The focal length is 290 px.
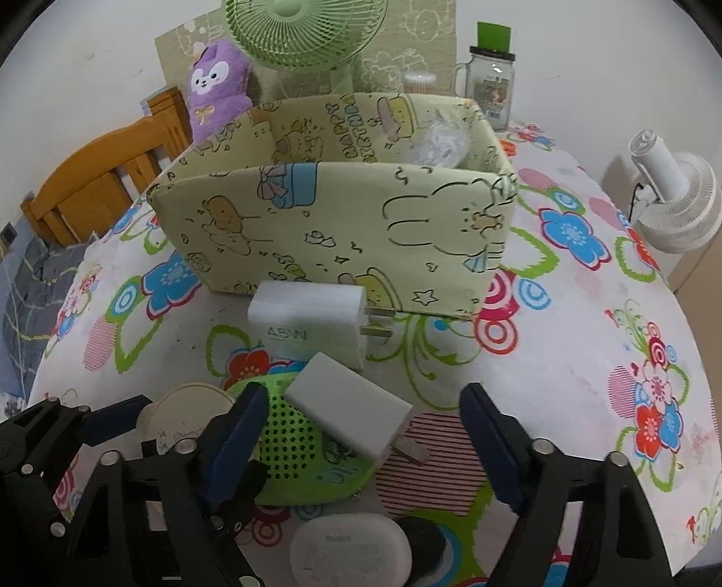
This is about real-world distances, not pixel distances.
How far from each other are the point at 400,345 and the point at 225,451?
11.9 centimetres

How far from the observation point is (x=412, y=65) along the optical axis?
42.2cm

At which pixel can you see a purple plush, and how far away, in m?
(219, 89), 0.374 m

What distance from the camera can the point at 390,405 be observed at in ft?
0.34

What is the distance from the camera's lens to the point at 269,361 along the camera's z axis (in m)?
0.17

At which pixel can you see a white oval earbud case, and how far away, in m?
(349, 557), 0.084 m

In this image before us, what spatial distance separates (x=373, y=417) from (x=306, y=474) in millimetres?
55

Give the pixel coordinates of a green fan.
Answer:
(304, 22)

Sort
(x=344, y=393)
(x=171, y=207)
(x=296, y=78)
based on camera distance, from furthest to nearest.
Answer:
(x=296, y=78) > (x=171, y=207) > (x=344, y=393)

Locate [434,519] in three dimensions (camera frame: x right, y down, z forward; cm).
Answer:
(3.6, 10.8, 10.6)

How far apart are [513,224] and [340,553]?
26.6cm

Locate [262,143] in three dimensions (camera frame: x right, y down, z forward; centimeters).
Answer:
(-9.0, -13.9, 23.3)

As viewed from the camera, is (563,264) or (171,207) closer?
(171,207)

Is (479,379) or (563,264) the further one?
(563,264)

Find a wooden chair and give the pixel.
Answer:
(96, 184)

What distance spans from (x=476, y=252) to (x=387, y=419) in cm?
8.3

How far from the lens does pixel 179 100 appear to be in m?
0.43

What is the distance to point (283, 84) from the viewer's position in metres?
0.45

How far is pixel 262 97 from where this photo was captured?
0.48 meters

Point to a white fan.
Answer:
[673, 198]

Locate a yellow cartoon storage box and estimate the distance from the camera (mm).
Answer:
[337,221], 126 mm

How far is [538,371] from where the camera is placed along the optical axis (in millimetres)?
147

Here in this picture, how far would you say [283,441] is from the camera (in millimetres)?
132
